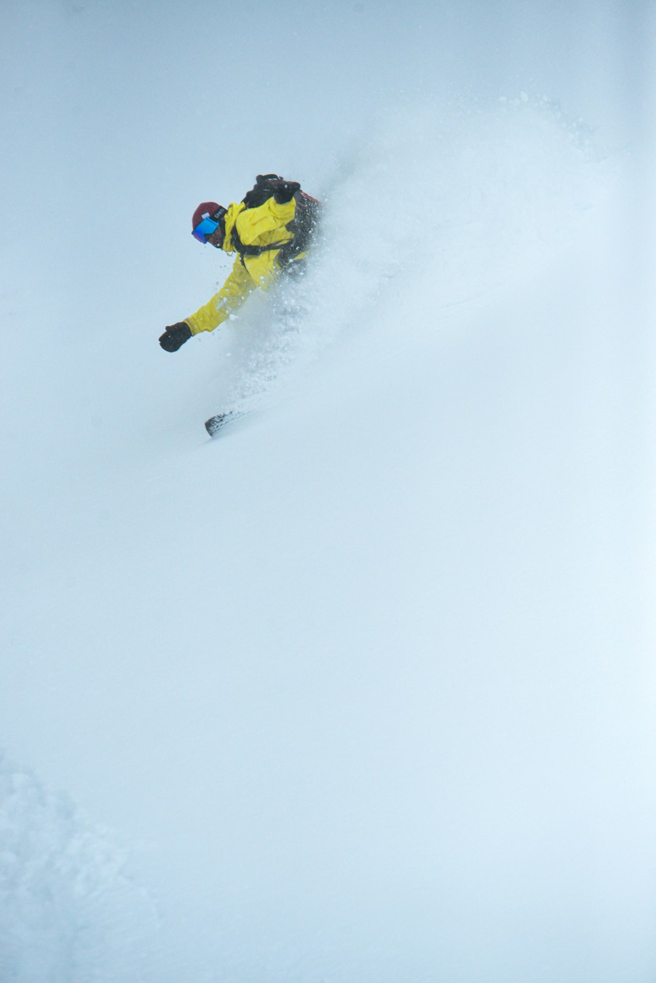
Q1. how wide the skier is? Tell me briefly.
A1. roughly 0.55 metres

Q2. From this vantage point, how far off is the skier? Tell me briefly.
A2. The camera is 3.53 metres from the skier.

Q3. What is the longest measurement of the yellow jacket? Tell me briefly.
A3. Best guess, 0.83 metres.

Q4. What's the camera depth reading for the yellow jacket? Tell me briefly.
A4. Maybe 3.63 metres.

